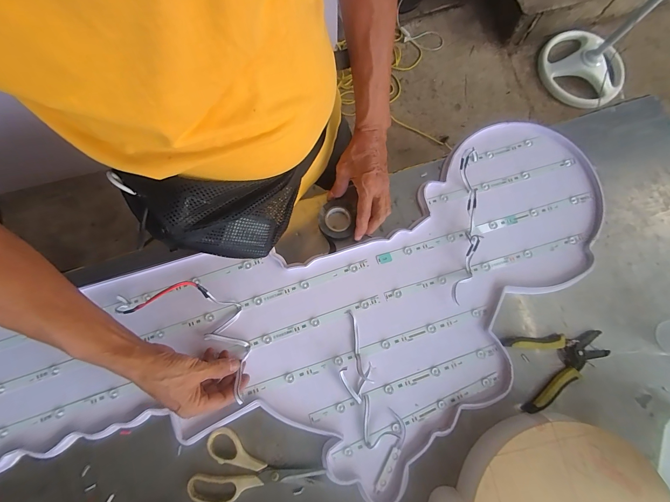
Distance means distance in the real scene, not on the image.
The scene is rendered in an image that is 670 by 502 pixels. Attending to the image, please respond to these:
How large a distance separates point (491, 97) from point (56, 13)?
1826 millimetres

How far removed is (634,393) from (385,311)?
0.414m

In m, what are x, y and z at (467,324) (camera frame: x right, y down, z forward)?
(0.209, 0.117, 0.482)

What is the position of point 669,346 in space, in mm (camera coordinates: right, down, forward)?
(526, 151, 478)

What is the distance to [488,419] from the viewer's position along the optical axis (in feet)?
1.515

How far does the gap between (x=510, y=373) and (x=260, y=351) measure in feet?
1.247

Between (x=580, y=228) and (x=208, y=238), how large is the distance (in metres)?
0.587

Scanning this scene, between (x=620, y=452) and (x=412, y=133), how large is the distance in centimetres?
137.4

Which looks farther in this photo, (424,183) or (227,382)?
(424,183)

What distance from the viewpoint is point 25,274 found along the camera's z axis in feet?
0.995

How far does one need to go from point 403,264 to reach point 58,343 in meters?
0.446

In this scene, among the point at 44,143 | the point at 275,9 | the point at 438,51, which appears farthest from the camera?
the point at 438,51

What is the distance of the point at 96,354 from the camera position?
0.327 metres

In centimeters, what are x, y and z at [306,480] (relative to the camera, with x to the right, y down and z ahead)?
(-4.0, 32.8, 43.4)

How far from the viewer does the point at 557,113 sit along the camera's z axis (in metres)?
1.509

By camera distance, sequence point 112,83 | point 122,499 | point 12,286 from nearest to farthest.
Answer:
point 112,83 → point 12,286 → point 122,499

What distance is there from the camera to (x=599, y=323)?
1.619ft

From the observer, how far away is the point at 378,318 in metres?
0.482

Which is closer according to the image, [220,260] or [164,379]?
[164,379]

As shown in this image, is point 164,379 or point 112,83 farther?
point 164,379

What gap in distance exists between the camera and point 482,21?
1.601 m

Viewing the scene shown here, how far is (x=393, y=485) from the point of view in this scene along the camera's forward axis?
434 mm

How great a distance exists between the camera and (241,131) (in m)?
0.284
